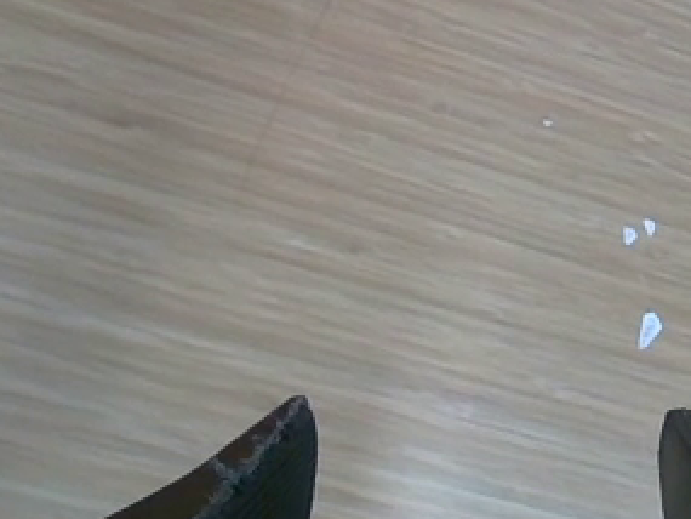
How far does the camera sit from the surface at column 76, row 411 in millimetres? 367 mm
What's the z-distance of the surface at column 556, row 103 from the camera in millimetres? 405 mm
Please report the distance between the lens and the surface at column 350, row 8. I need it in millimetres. 408 mm
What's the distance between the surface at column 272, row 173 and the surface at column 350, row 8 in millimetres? 79 mm
